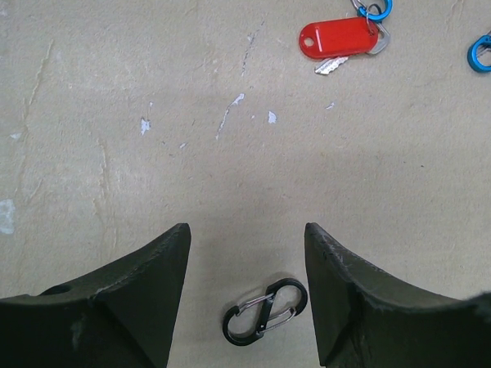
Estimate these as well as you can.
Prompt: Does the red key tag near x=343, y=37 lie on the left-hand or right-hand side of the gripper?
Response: I'd say right.

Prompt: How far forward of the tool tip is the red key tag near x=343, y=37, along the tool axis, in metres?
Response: 0.108 m from the fingertips.

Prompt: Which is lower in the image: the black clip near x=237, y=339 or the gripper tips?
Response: The black clip near x=237, y=339 is lower in the image.

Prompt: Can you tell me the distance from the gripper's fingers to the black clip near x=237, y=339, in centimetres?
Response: The gap is 7.1 cm.

